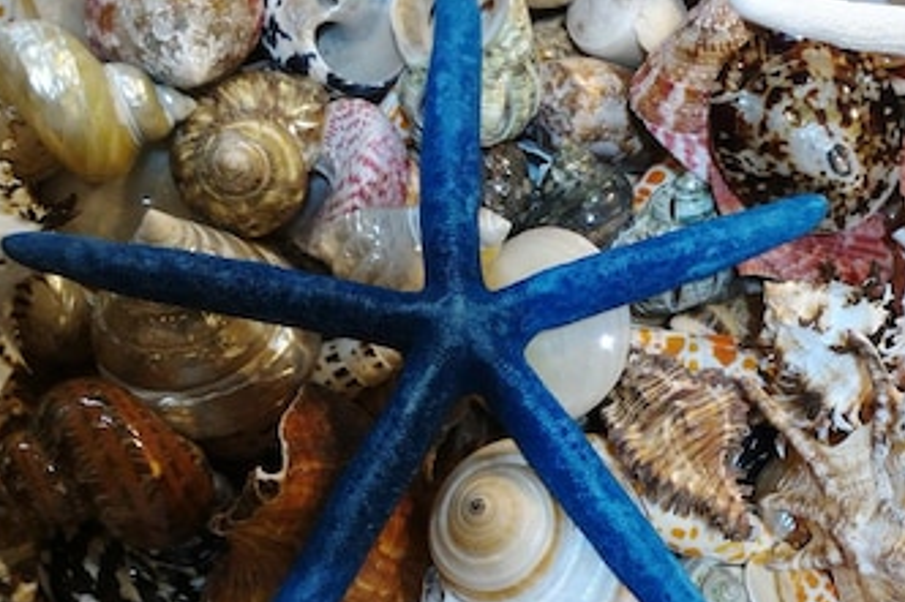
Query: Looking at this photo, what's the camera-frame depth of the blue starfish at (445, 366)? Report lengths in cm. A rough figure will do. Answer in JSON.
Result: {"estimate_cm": 40}
